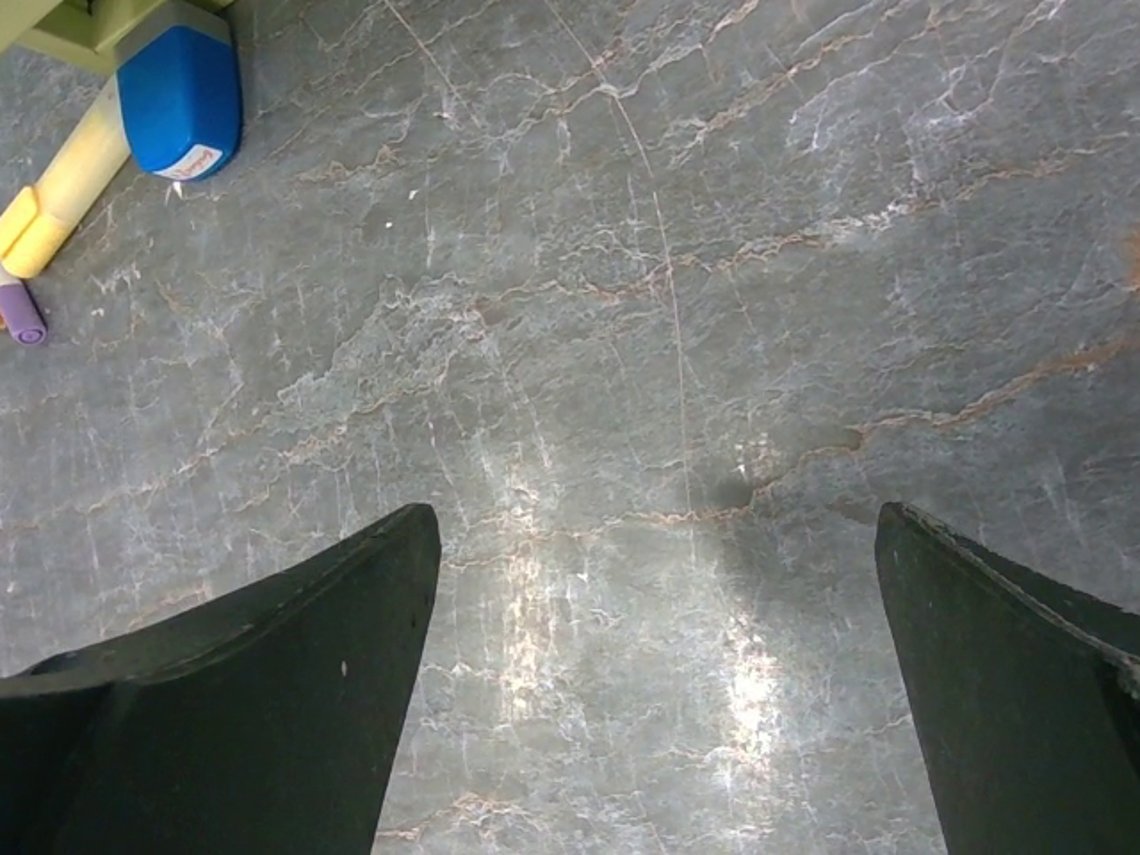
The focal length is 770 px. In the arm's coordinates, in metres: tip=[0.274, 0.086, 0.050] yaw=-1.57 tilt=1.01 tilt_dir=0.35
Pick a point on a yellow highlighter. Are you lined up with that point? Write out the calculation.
Yellow highlighter: at (41, 218)
Spot straight below the gripper: (741, 504)
Error right in the image ≈ -0.314 m
Error up in the image ≈ 0.112 m
Image right, in the arm's axes = (cos(yaw), sin(yaw)) = (cos(-1.57), sin(-1.57)) = (0.001, -1.000)
Image up, in the arm's axes = (-sin(yaw), cos(yaw)) = (1.000, 0.001)
Move = error right × image right + error up × image up = -0.314 × (0.001, -1.000) + 0.112 × (1.000, 0.001) = (0.112, 0.314) m
Target = tip + move = (0.274, 0.086) + (0.112, 0.314) = (0.386, 0.400) m
Distance to move = √(0.112² + 0.314²) = 0.333 m
Lined up (within 0.02 m)? 0.333 ≥ 0.02, so no
